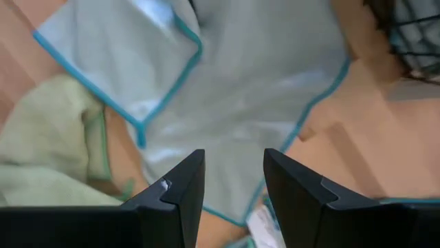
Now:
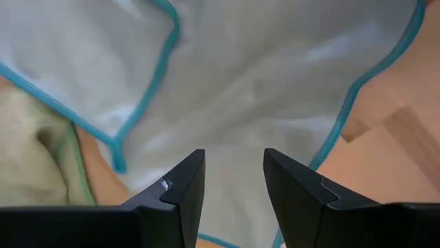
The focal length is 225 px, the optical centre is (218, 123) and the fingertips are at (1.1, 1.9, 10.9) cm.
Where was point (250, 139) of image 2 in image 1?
[238, 134]
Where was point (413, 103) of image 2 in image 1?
[344, 120]
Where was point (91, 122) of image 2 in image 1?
[125, 109]
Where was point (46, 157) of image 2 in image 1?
[81, 131]
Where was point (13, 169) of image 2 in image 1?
[52, 138]
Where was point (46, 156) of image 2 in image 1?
[81, 130]
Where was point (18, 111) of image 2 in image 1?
[71, 94]
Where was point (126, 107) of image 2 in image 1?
[152, 101]
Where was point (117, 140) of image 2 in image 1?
[142, 124]
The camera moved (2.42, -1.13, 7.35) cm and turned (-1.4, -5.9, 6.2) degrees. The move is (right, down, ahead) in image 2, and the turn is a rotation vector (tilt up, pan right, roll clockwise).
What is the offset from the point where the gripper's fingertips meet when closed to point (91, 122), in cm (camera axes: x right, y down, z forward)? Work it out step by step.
Match in image 1: (125, 109)
Lens distortion: small
Without the rotation = (125, 109) rotated by (1.4, 5.9, -6.2) degrees = (150, 113)
Parallax in x = 150 − 91 = 59 px
Pixels from centre = 150 − 218 = -68 px
Depth = (focal length × move right − pixels from centre × move ahead) ÷ parallax = (225 × 2.42 − (-68) × 7.35) ÷ 59 = (544.5 − (-499.8)) ÷ 59 = 1044.3 ÷ 59 = 17.7 cm
Right of the camera ≈ -10.2 cm
Down from the camera ≈ -0.1 cm
Offset = (right, down, depth) − fingertips = (-10.2, -0.1, 17.7) − (1.1, 1.9, 10.9) = (-11.3, -2.0, 6.8) cm
Between the fingers? no
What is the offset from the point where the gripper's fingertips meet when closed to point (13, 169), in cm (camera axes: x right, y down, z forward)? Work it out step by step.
Match in image 1: (52, 138)
Lens distortion: small
Without the rotation = (52, 138) rotated by (1.4, 5.9, -6.2) degrees = (88, 147)
Parallax in x = 88 − 13 = 75 px
Pixels from centre = 88 − 218 = -130 px
Depth = (focal length × move right − pixels from centre × move ahead) ÷ parallax = (225 × 2.42 − (-130) × 7.35) ÷ 75 = (544.5 − (-955.5)) ÷ 75 = 1500 ÷ 75 = 20.0 cm
Right of the camera ≈ -18.5 cm
Down from the camera ≈ 4.2 cm
Offset = (right, down, depth) − fingertips = (-18.5, 4.2, 20.0) − (1.1, 1.9, 10.9) = (-19.6, 2.3, 9.1) cm
Between the fingers? no
